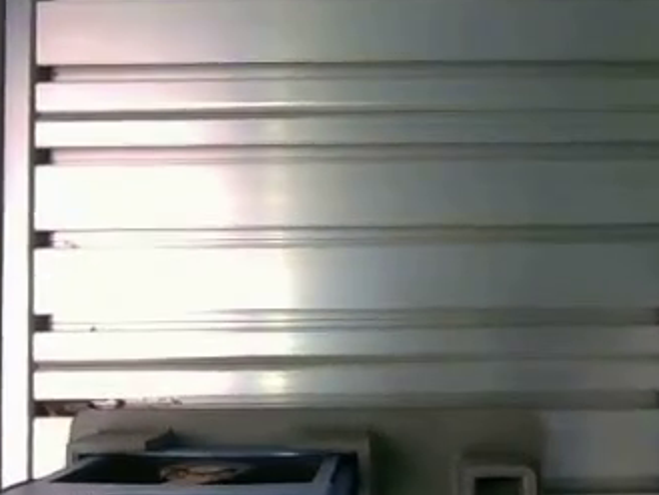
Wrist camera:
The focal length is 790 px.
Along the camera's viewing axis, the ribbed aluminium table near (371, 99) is 38.3 cm out.
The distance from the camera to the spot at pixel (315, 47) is 38.8 cm.
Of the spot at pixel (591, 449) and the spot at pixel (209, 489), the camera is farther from the spot at pixel (591, 449).
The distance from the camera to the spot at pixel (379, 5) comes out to 38.8 cm.
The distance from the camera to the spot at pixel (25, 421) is 38.2 cm.
